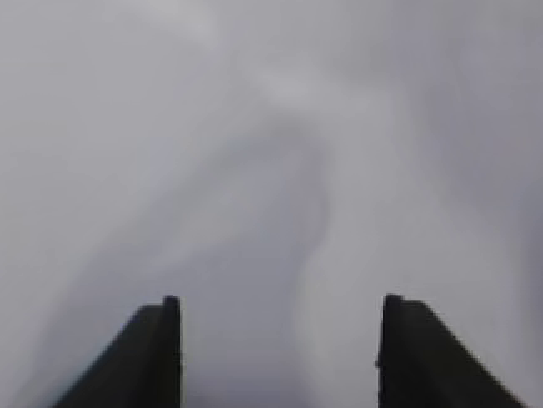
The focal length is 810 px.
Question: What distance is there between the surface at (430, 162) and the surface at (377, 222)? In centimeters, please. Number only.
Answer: 2.5

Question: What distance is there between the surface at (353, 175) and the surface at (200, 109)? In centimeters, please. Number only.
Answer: 5.8

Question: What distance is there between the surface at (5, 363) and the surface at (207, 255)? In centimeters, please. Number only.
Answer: 7.6

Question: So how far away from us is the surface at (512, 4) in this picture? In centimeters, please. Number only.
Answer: 25.8

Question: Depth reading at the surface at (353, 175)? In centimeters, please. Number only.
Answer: 25.8

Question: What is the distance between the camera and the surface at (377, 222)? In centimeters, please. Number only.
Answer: 25.4

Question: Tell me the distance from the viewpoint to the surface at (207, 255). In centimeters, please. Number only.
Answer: 26.4

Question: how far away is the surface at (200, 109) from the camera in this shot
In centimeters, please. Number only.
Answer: 27.6

